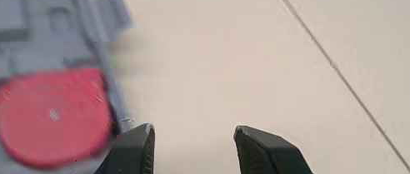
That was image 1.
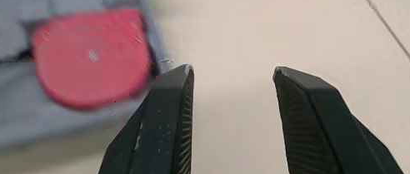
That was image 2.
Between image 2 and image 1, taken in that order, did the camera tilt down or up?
Up.

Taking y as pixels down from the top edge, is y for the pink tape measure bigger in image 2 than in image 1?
No.

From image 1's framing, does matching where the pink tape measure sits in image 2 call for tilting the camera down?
Yes.

